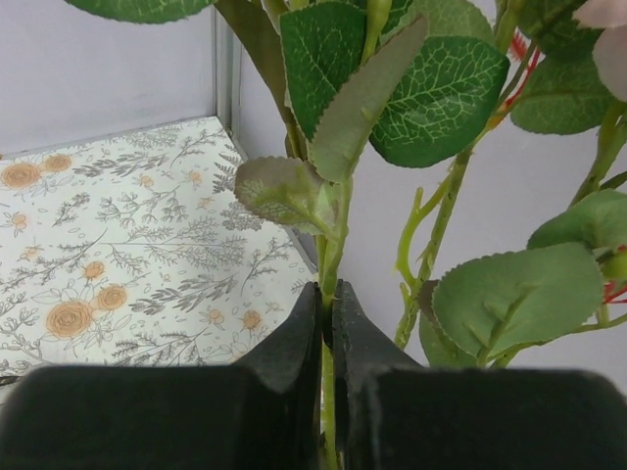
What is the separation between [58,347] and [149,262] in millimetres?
116

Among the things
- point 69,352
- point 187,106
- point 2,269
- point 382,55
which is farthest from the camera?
point 187,106

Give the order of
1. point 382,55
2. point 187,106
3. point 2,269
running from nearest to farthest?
point 382,55 → point 2,269 → point 187,106

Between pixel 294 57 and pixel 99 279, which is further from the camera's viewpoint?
pixel 99 279

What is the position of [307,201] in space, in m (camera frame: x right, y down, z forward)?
(-0.001, -0.008, 0.102)

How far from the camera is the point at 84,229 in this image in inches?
18.70

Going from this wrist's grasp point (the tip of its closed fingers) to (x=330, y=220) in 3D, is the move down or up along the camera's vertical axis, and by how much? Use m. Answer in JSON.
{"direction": "up", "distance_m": 0.024}

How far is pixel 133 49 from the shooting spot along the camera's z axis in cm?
50.7

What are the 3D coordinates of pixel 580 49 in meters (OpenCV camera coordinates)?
(0.064, -0.045, 0.099)

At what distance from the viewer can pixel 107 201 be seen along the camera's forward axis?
50.2cm

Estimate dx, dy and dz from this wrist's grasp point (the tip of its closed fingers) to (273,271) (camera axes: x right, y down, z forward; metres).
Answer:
(-0.050, 0.022, 0.334)

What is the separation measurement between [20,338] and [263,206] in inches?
15.93

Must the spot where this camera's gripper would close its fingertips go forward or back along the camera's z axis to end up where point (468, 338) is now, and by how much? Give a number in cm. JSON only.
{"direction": "back", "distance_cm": 5.0}

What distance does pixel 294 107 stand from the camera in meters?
0.095

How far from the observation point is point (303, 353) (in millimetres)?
85

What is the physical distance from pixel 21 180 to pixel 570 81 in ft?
1.849

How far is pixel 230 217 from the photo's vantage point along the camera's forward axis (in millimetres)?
518

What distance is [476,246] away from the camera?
0.346m

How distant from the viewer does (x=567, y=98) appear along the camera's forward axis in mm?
108

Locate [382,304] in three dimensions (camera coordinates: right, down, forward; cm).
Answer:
(7.6, 7.5, 45.9)

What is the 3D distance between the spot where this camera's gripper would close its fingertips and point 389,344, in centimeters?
6.0

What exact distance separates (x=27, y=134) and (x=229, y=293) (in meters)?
0.324

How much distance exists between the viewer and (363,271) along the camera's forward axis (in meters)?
0.471

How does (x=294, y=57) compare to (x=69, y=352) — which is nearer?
(x=294, y=57)

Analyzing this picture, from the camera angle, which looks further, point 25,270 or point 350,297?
point 25,270

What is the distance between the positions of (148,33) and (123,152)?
0.481 ft
